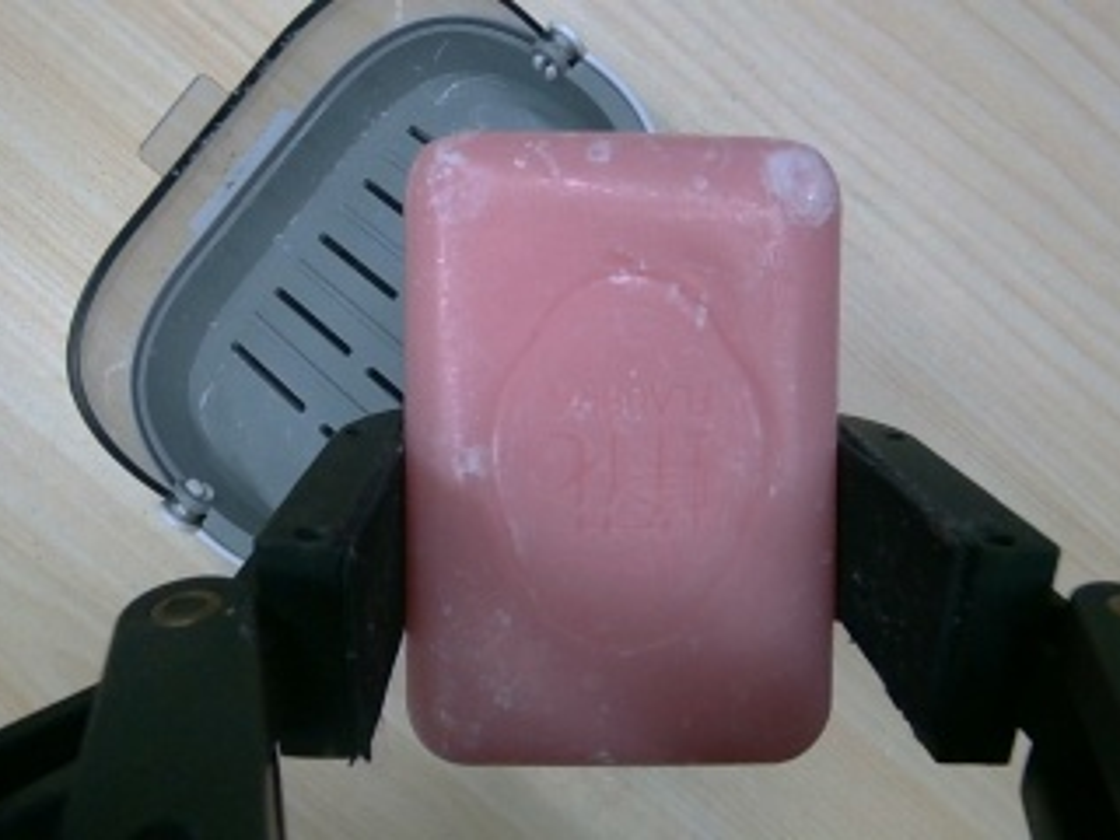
Query: Rotating the image by a full turn, which half holds the grey soap dish seen at (236, 358), left or right?
Result: left
Query: Which way does the grey soap dish seen at (236, 358) travel if it's shoved inward, toward the photo's middle, left or right?
Result: right
